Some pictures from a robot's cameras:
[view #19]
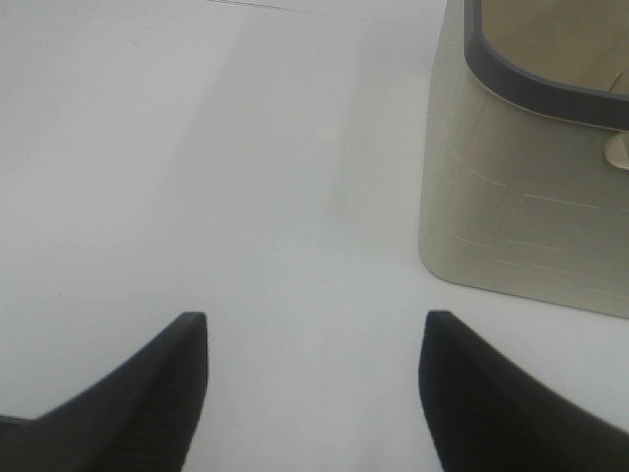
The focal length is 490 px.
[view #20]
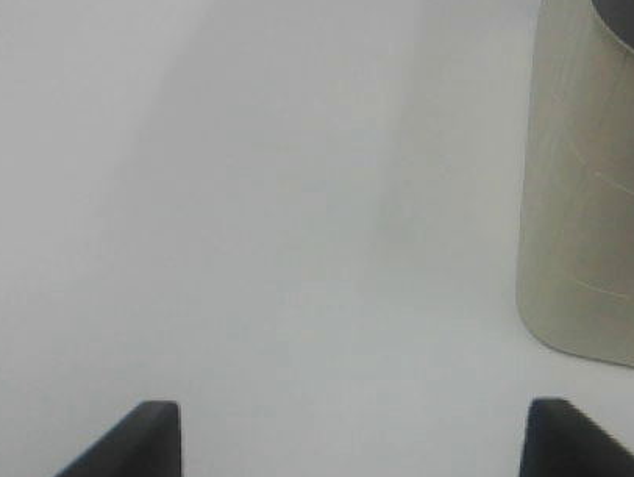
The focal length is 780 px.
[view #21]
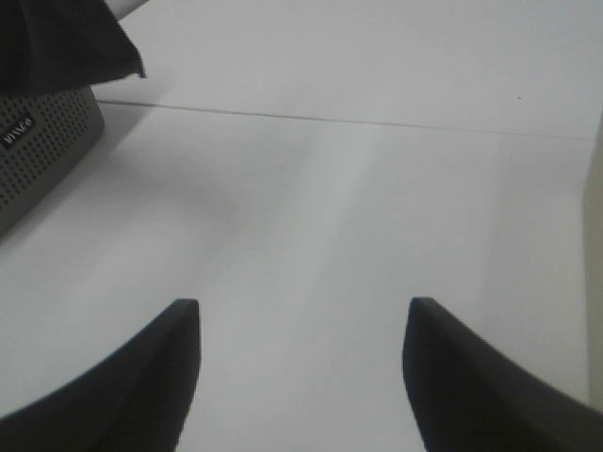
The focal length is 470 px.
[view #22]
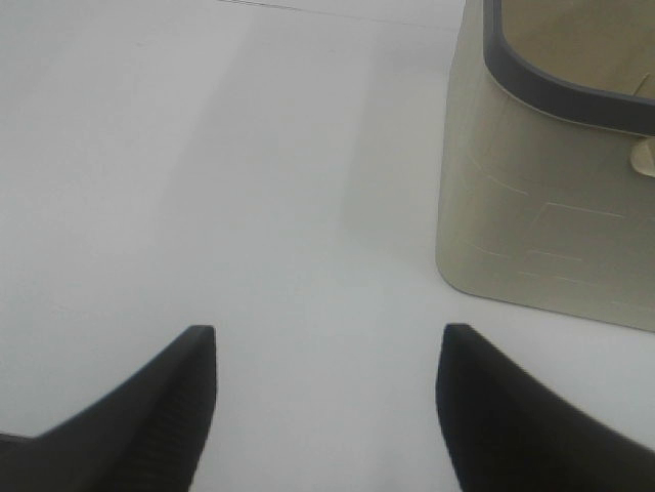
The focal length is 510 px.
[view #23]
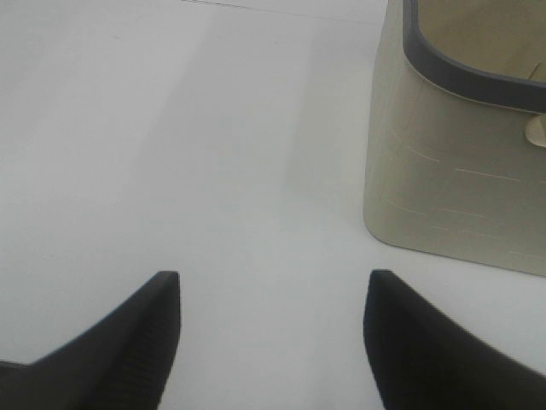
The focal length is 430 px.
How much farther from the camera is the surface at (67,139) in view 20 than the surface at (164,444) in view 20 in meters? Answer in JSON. {"result_m": 0.382}
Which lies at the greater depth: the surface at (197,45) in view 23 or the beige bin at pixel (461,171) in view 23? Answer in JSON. {"result": "surface at (197,45) in view 23"}
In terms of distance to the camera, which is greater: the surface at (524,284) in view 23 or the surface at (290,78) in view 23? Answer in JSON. {"result": "surface at (290,78) in view 23"}
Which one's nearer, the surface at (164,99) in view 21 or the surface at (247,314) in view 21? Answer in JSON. {"result": "surface at (247,314) in view 21"}
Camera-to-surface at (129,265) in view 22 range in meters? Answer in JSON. {"result_m": 0.406}
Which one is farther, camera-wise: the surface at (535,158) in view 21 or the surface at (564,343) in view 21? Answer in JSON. {"result": "surface at (535,158) in view 21"}
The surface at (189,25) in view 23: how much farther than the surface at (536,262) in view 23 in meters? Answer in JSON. {"result_m": 0.242}
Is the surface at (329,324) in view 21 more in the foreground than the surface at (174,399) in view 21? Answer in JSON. {"result": false}
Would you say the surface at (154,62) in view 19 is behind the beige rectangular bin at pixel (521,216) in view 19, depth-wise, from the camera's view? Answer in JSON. {"result": true}
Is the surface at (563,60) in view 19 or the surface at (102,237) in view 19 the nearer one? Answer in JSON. {"result": "surface at (102,237) in view 19"}
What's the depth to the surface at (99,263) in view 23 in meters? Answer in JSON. {"result_m": 0.378}
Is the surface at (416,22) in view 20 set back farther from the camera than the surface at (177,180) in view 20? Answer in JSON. {"result": true}
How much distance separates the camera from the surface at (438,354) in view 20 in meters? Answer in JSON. {"result_m": 0.398}
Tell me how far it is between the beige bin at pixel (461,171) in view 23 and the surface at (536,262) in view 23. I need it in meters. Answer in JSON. {"result_m": 0.143}
